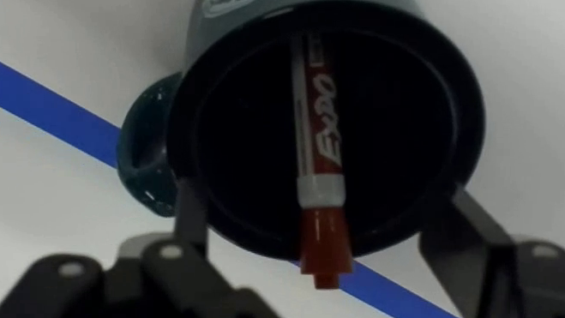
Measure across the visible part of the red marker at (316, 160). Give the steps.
Physical span: about 1.5 cm
Edges: (297, 161), (341, 159)
Span in the image = sqrt((341 - 297)^2 + (161 - 159)^2) = 44 px
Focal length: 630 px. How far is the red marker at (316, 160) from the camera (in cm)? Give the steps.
Depth = focal length * physical span / span in the image = 630 * 1.5 / 44 = 21.5 cm
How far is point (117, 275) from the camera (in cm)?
12.4
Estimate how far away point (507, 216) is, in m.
0.343
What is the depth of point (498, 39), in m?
0.280
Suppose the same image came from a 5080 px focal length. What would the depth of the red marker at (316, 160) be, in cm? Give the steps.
Depth = focal length * physical span / span in the image = 5080 * 1.5 / 44 = 173.2 cm
